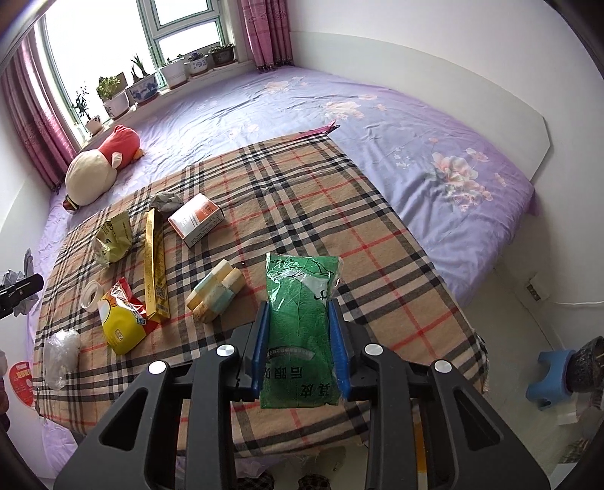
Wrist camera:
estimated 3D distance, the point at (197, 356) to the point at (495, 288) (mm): 1086
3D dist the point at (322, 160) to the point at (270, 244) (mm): 147
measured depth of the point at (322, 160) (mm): 288
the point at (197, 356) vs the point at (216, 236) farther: point at (216, 236)
